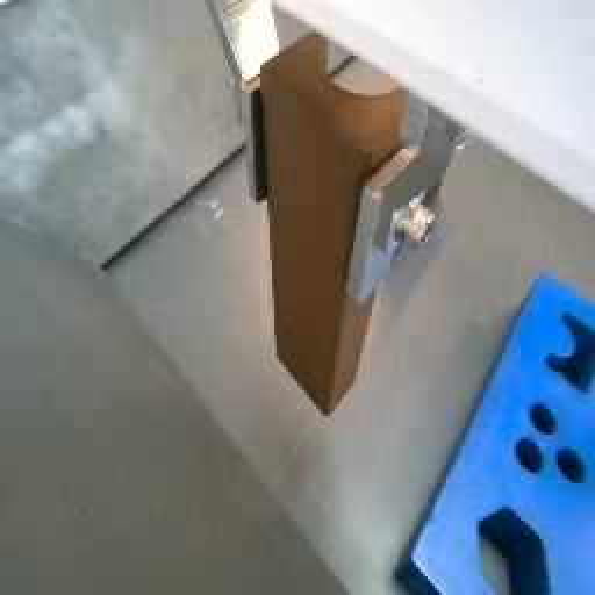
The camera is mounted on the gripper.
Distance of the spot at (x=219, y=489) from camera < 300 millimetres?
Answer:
Yes.
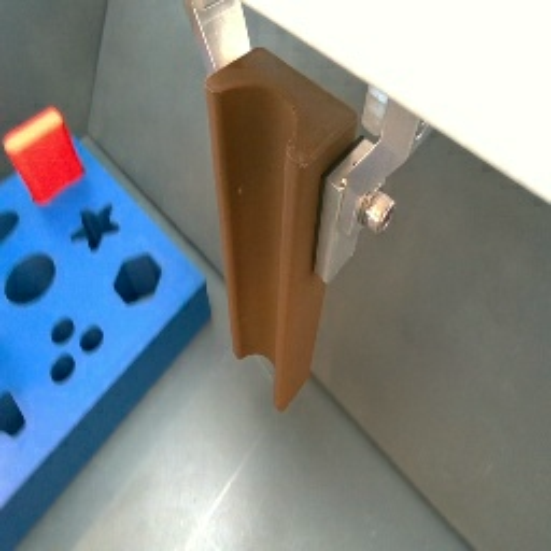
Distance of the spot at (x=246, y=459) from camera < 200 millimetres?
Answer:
No.
